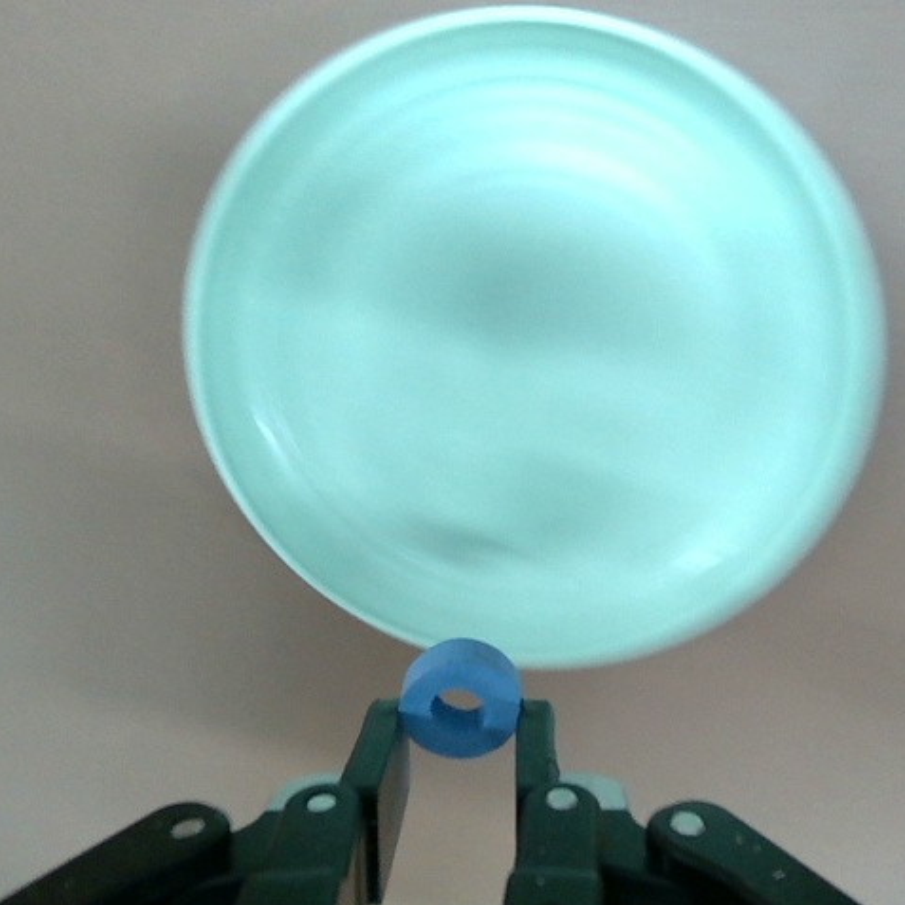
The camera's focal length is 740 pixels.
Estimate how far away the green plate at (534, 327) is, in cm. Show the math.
Physical size ≈ 19.6 cm
Edges: (191, 266), (878, 403)
Size in pixels = √((878 − 191)² + (403 − 266)²) = 701 px
Distance from the camera = focal length × physical size / size in pixels = 740 × 19.6 / 701 = 20.7 cm
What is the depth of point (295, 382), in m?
0.24
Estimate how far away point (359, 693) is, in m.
0.30
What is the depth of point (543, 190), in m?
0.21
